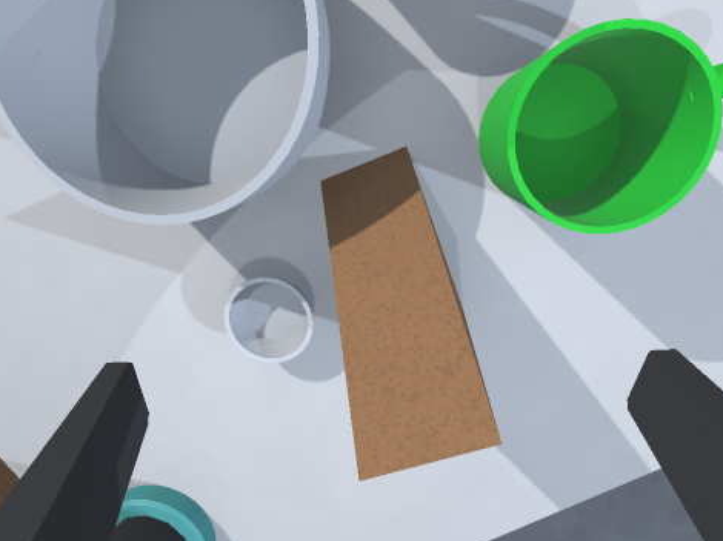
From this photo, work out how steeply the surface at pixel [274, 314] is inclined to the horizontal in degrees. 0 degrees.
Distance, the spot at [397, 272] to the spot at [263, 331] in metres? 0.127 metres.
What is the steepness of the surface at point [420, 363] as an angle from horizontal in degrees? 55 degrees.
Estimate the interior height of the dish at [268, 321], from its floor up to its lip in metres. 0.018 metres.
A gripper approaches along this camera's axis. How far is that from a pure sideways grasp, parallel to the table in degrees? 75 degrees.
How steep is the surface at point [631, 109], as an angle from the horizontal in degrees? 90 degrees.
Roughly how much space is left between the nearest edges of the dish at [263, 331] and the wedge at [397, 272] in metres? 0.031 metres.
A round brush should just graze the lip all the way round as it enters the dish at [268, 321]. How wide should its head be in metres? 0.050 metres.
